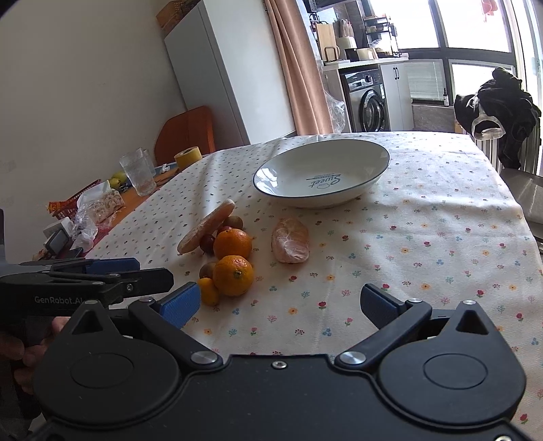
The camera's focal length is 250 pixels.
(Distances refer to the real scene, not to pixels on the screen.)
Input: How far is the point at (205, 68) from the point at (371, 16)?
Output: Approximately 222.4 cm.
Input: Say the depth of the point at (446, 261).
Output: Approximately 19.8 cm.
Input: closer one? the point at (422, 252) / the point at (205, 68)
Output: The point at (422, 252).
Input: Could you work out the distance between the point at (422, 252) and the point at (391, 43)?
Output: Approximately 281.5 cm.
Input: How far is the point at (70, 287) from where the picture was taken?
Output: Approximately 10.6 cm.
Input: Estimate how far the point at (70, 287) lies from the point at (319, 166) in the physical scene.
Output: Approximately 39.3 cm.
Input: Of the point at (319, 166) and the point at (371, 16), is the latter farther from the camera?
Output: Yep.
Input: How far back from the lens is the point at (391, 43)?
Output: Approximately 197.3 cm.
